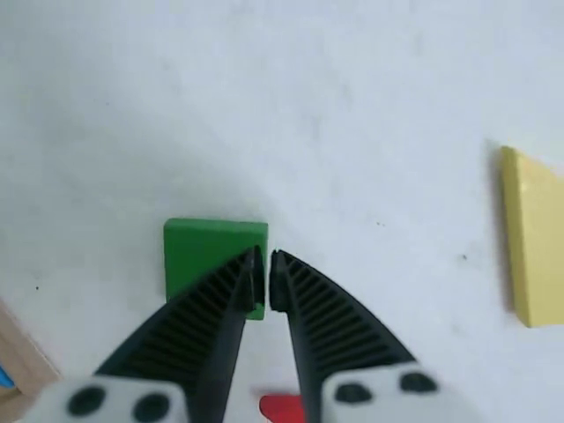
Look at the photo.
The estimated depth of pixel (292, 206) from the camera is 6in.
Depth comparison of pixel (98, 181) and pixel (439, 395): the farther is pixel (98, 181).
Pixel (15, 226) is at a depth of 6in.
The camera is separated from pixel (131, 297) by 6in.
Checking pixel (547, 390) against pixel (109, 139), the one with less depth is pixel (109, 139).
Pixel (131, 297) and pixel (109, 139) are 2in apart.
